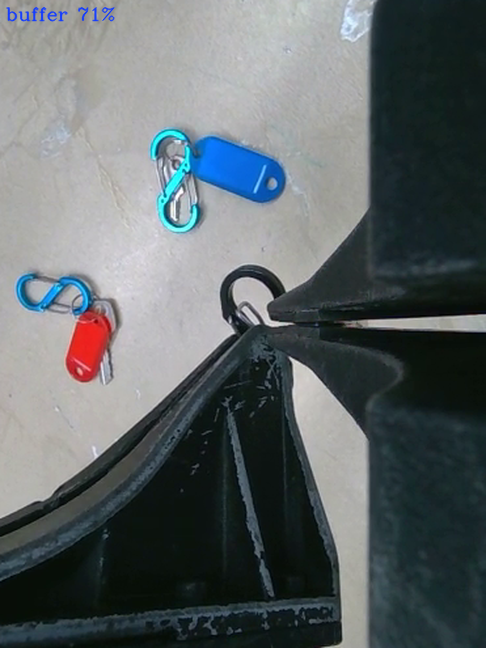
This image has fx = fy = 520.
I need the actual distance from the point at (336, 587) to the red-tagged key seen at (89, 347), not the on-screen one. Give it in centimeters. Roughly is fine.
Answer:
22 cm
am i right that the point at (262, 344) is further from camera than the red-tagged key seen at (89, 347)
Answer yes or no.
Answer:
No
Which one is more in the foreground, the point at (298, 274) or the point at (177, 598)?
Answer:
The point at (177, 598)
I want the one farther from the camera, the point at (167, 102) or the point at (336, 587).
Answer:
The point at (167, 102)
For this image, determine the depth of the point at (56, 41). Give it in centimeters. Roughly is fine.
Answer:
27 cm
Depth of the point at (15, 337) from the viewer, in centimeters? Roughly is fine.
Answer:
32 cm
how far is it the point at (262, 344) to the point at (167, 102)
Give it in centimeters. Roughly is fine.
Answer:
16 cm
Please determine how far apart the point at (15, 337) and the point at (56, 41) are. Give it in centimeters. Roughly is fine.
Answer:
18 cm
